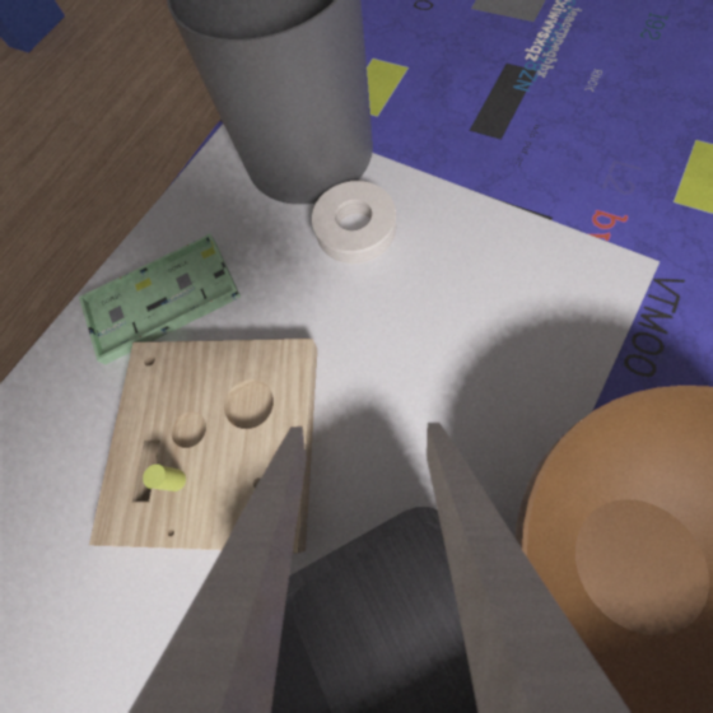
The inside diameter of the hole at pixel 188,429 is 1.0 inches.
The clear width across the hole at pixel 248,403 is 1.5 inches.
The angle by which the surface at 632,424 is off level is 64°.
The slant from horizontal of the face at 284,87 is 90°.
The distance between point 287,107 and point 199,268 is 6.1 inches.
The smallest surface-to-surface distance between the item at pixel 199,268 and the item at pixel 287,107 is 2.5 inches.
